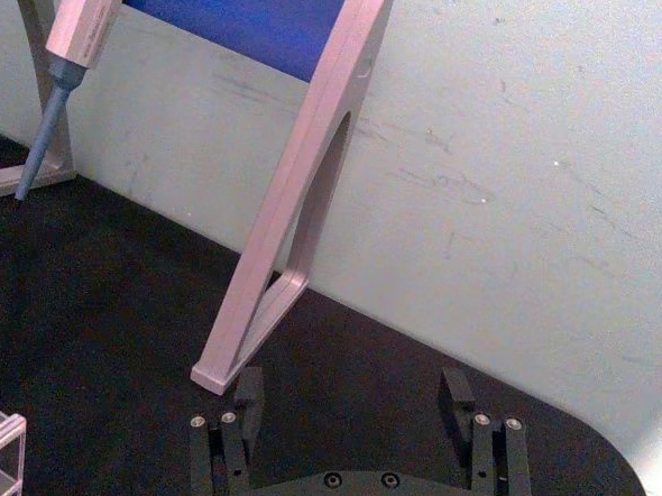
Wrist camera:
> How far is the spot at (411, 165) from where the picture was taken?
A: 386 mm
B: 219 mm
A
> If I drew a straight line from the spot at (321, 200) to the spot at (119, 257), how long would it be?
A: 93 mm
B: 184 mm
B
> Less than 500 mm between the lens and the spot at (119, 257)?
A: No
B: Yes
B
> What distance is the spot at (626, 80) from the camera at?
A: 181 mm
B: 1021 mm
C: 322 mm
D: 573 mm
C
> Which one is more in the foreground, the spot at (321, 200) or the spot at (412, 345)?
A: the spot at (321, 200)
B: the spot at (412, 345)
A
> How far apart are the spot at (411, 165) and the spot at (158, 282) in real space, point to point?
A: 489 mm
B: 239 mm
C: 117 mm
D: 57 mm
B
